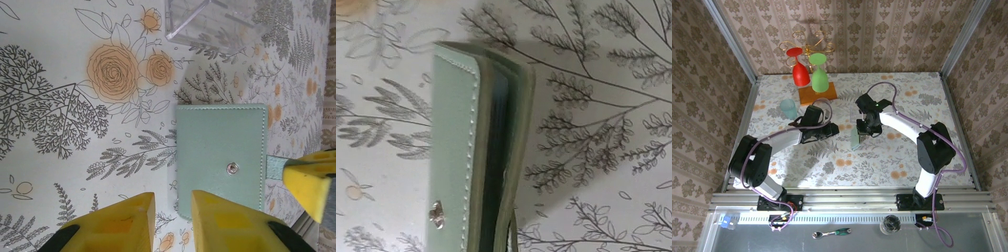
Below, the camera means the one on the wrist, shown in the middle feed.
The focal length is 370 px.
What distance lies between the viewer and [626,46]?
0.143 metres

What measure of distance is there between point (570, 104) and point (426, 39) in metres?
0.066

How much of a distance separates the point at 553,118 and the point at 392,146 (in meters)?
0.077

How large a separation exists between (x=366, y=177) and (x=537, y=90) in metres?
0.097

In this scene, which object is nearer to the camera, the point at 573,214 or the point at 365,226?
the point at 573,214

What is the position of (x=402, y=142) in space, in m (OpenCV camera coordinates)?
(-0.048, 0.008, 0.176)

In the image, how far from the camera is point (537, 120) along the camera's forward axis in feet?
0.517

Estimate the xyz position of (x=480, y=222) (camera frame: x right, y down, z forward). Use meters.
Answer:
(-0.010, 0.040, 0.150)

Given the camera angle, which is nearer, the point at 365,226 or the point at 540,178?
the point at 540,178

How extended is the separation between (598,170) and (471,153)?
0.054 meters

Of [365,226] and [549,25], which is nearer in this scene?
[549,25]

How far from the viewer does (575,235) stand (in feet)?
0.539

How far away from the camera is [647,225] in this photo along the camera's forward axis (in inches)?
6.11

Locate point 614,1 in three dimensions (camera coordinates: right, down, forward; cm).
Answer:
(4.1, -4.6, 14.1)

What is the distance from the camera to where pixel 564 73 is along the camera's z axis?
15.1 cm

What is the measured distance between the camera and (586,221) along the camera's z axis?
16.2cm

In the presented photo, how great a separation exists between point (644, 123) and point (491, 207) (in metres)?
0.070

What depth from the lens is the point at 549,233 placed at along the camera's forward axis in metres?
0.167

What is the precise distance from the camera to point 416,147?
0.574 feet

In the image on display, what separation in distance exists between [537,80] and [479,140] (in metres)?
0.034

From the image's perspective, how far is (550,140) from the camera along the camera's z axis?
0.158 meters
